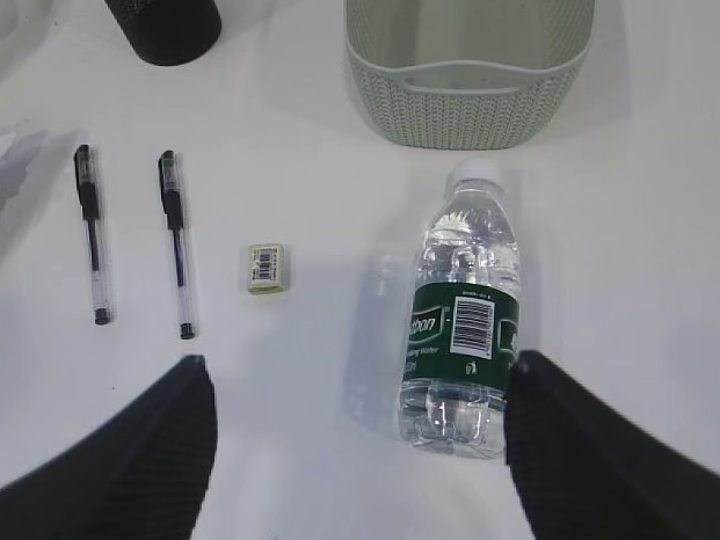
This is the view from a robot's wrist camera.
Estimate the camera's range to pixel (628,366). In inches, please.
=> ~13.2 inches
What's the straight distance from pixel (81,169) over to pixel (142,187) in inches?
=> ~1.9 inches
Find the distance between pixel (190,312) and the camera. In inches, please.
=> ~14.9 inches
